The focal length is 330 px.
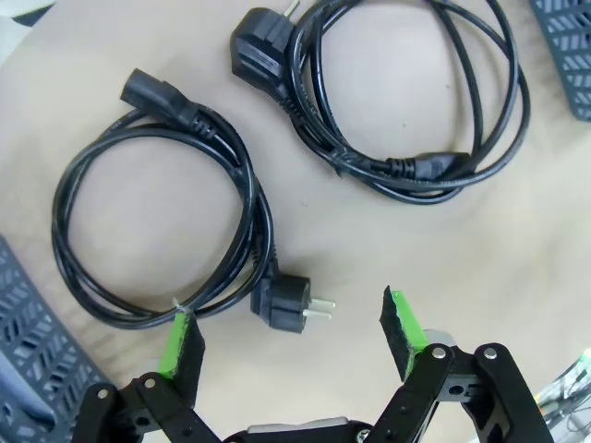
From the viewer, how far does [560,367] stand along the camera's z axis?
1.009 ft

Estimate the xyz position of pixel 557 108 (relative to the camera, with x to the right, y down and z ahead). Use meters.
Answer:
(0.220, -0.100, 0.209)

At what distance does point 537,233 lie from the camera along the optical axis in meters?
0.24

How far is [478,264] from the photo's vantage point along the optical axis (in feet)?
0.79

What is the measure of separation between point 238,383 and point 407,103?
0.809 ft

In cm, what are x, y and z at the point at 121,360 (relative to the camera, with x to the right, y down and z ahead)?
(-14.7, 11.1, 23.7)

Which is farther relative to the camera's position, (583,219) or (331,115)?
(583,219)

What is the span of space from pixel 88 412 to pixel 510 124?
0.29m

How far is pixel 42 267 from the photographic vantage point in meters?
0.21

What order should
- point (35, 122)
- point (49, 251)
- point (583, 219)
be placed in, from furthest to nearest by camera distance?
point (583, 219), point (49, 251), point (35, 122)

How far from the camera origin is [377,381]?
266 mm

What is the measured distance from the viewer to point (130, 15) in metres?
0.17

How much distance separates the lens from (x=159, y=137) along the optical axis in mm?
193

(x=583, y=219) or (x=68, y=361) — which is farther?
(x=583, y=219)

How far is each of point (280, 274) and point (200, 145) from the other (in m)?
0.09

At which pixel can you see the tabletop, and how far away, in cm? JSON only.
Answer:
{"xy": [416, 250], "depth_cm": 23.2}

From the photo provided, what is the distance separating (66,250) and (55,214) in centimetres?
2.8

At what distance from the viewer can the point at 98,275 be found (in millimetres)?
214
